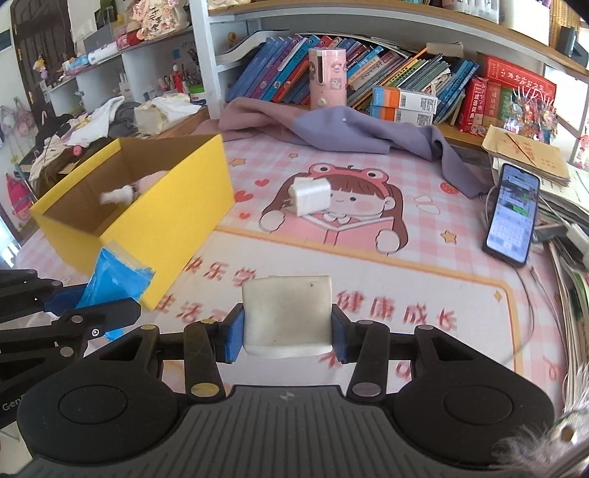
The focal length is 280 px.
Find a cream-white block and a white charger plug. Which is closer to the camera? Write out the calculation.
Cream-white block: pixel (287, 316), depth ≈ 13.0 cm
White charger plug: pixel (309, 196), depth ≈ 36.6 cm
Comparison: 13.0 < 36.6
Answer: cream-white block
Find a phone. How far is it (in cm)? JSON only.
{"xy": [513, 213], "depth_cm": 29.8}
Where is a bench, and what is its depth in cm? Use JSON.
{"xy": [423, 279], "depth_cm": 29.5}
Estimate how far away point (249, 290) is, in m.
0.137
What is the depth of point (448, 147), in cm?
43.5
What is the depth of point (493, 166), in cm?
34.1
